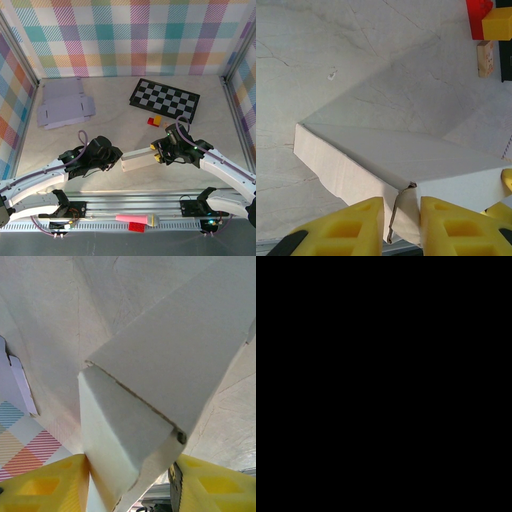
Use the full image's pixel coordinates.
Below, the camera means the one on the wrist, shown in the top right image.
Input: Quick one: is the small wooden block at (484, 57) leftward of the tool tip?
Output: Nope.
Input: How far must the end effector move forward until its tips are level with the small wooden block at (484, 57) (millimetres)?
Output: 298 millimetres.
